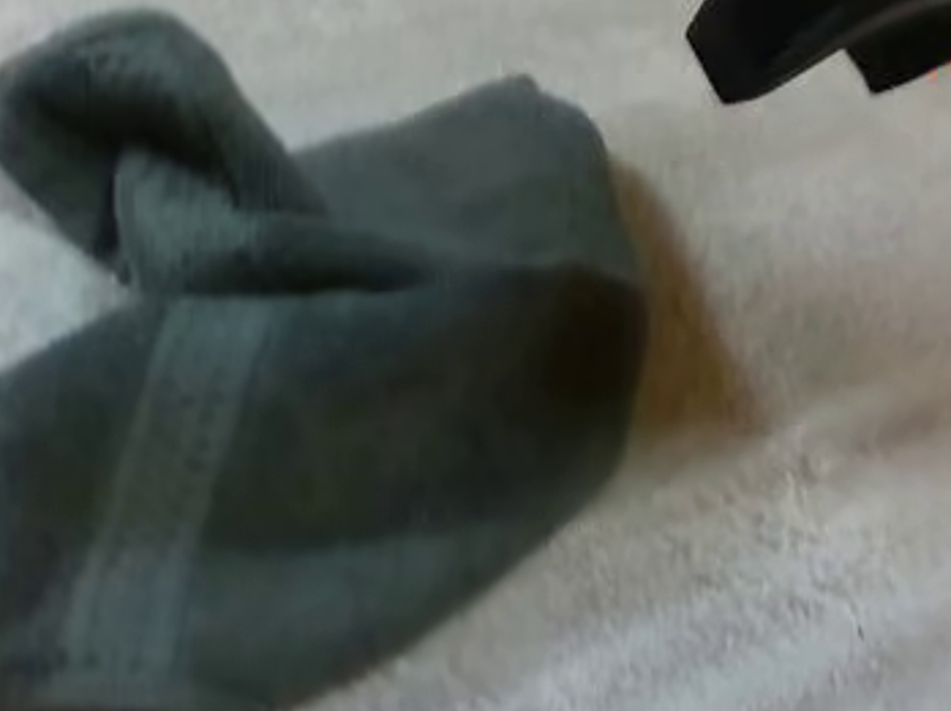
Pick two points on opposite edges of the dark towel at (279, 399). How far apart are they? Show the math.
Actual span ≈ 16.7 cm
Opposite edges: (33, 356), (618, 459)
Span in the image = √((618 − 33)² + (459 − 356)²) = 594 px
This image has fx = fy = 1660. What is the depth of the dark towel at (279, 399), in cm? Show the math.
Distance from the camera = focal length × actual span ÷ span in the image = 1660 × 16.7 ÷ 594 = 46.7 cm
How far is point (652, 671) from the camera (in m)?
0.433
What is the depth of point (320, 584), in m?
0.417
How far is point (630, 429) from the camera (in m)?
0.497
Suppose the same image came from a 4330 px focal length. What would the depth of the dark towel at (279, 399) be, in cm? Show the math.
Distance from the camera = focal length × actual span ÷ span in the image = 4330 × 16.7 ÷ 594 = 121.7 cm
